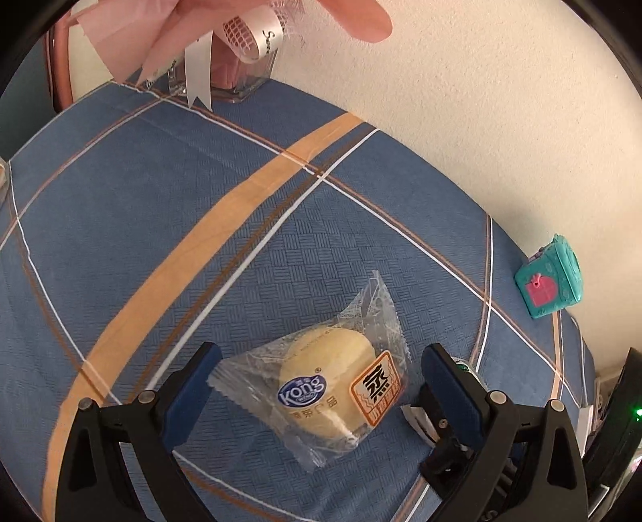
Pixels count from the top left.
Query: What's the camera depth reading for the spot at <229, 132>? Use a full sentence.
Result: The depth of the spot at <229, 132> is 19.4 cm.
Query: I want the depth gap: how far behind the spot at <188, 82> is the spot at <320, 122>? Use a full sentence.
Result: The spot at <320, 122> sits deeper in the scene than the spot at <188, 82>, by 8.4 cm.
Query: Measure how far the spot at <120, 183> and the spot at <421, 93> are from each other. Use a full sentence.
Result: A straight line from the spot at <120, 183> to the spot at <421, 93> would be 32.4 cm long.
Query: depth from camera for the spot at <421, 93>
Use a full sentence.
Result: Measured from the camera, the spot at <421, 93> is 21.5 cm away.
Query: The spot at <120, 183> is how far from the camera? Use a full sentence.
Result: The distance between the lens and the spot at <120, 183> is 14.1 cm.
